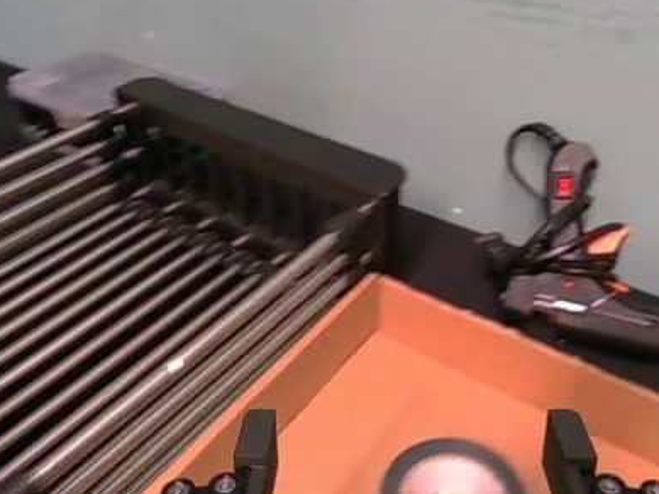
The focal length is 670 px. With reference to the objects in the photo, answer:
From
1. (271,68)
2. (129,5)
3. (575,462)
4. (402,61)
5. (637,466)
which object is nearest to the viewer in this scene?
(575,462)

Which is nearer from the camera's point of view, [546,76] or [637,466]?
[637,466]

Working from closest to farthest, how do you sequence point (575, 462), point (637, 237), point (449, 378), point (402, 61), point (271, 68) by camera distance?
1. point (575, 462)
2. point (449, 378)
3. point (637, 237)
4. point (402, 61)
5. point (271, 68)

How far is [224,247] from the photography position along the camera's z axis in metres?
0.42

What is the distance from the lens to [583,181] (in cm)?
35.8

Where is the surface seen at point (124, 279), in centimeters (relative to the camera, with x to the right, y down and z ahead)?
(-12.0, 1.9, 40.6)

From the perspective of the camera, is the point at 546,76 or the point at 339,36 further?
the point at 339,36

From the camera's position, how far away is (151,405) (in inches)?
10.32

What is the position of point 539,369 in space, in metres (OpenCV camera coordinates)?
(0.103, 0.060, 0.319)

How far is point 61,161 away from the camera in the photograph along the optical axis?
0.42 meters

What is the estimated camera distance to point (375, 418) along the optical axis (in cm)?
33.2

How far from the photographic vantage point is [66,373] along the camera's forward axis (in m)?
0.35

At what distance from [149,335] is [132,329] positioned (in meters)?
0.02

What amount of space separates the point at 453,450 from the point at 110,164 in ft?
0.96

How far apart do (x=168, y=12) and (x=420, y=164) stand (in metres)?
0.24

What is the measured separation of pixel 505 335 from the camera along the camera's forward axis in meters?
0.32

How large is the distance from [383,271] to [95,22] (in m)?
0.40

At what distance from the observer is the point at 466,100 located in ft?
1.33

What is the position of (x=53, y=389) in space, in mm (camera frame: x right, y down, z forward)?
(-138, 72, 350)

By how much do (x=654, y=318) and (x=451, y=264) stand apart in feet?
0.43

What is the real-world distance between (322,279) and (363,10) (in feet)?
0.63

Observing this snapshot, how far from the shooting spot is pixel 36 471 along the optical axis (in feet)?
0.74

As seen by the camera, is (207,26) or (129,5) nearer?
(207,26)
